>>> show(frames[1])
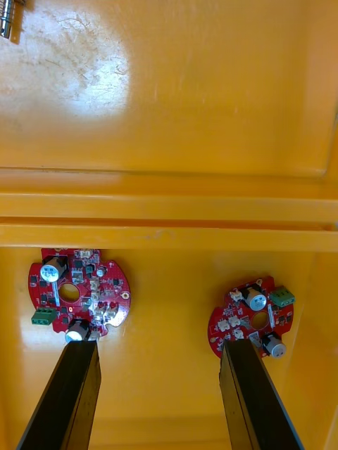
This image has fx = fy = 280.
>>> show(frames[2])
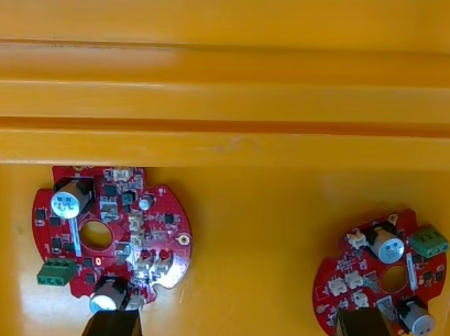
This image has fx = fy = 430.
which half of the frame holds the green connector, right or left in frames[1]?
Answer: left
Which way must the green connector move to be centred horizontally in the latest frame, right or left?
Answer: right
